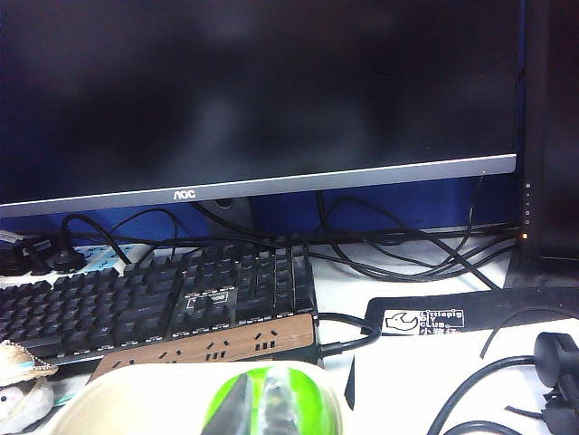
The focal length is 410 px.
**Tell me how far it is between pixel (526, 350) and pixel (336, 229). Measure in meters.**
The distance is about 0.280 meters.

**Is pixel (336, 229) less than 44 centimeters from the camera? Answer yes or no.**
No.

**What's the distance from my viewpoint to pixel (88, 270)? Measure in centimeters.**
It's 53.9 centimeters away.

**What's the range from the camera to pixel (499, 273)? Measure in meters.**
0.449 meters, roughly.

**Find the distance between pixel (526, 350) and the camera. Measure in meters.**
Estimated at 0.336 meters.

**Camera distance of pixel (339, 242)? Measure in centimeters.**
56.3 centimeters or so.

